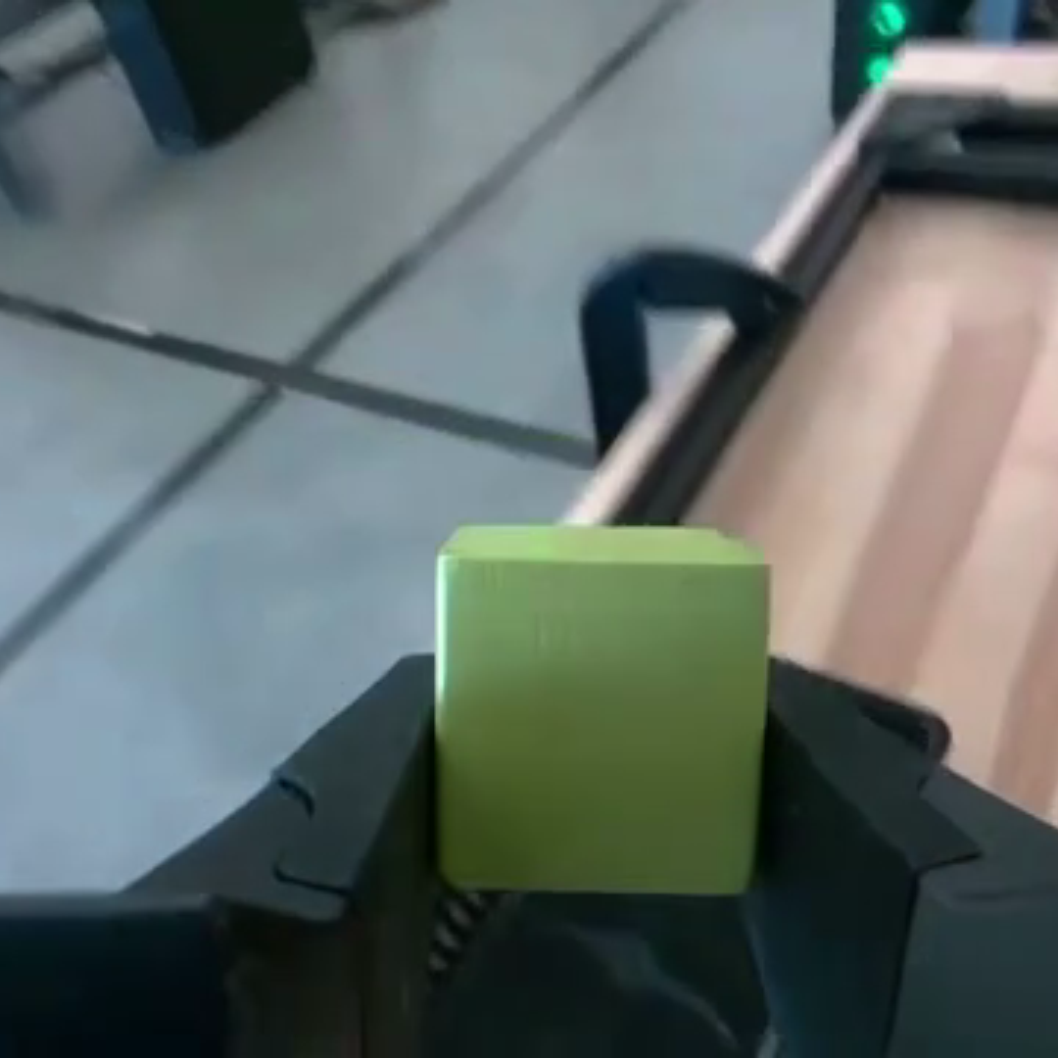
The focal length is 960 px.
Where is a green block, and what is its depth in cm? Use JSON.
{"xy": [603, 621], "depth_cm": 8.4}
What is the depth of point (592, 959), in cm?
26.4
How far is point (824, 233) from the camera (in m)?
0.466
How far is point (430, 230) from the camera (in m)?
2.524
